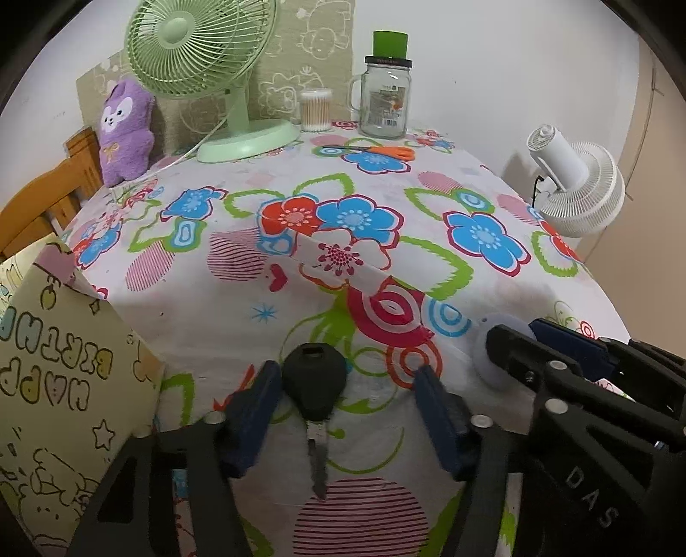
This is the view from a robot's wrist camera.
Give me the depth of point <410, 83>. Answer: 11.6 inches
Which one is closer up, the point at pixel <491, 372> or the flowered tablecloth at pixel <386, 240>? Answer: The point at pixel <491, 372>
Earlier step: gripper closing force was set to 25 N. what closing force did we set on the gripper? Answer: The gripper closing force was set to 25 N.
Depth of point <235, 329> from the viewer? Answer: 5.5 inches
For this image, determine the depth of the black-headed key at pixel <315, 394>. Answer: 4.5 inches
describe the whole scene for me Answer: A table with a bright floral cloth stands against a pale wall, with a key lying between the gripper's jaws. Toward the back are a green fan, a purple plush toy, a tub of cotton swabs and a clear jar with a green top. A white fan is on the right, and a pale yellow printed item with birthday lettering is on the left.
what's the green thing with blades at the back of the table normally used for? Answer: Blowing air to cool people
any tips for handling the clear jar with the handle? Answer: Grip it gently and keep it upright
